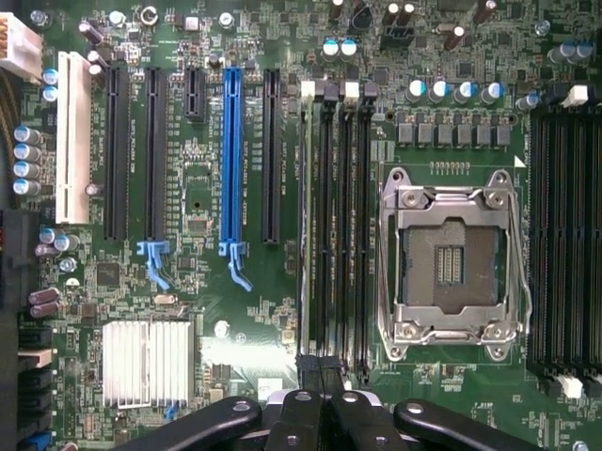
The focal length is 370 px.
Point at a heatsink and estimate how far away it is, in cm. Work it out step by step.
Pixel: (147, 356)
Edges: (102, 365), (193, 365)
Apparent span = 193 − 102 = 91 px
Actual span ≈ 4.6 cm
Depth = focal length × actual span ÷ apparent span = 370 × 4.6 ÷ 91 = 18.7 cm
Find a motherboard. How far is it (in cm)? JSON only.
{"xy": [260, 185], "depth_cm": 20.0}
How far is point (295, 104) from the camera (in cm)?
20.0
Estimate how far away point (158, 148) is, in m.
0.197
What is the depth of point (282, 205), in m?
0.200
